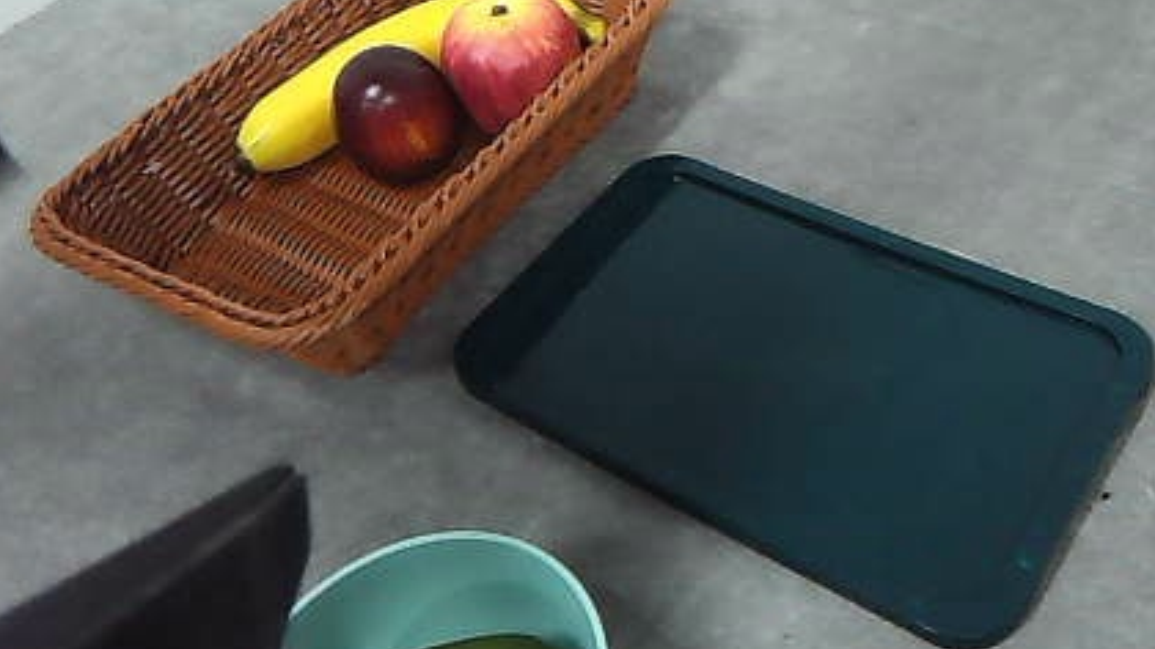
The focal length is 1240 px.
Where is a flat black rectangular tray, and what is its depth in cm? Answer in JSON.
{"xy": [804, 383], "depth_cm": 50.9}
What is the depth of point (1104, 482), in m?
0.463
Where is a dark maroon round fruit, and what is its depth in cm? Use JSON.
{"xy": [397, 108], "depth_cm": 59.0}
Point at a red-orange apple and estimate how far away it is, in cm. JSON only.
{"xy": [507, 45], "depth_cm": 59.5}
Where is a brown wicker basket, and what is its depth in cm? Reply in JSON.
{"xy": [199, 248], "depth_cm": 60.5}
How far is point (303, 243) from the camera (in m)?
0.599
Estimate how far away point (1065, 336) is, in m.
0.510
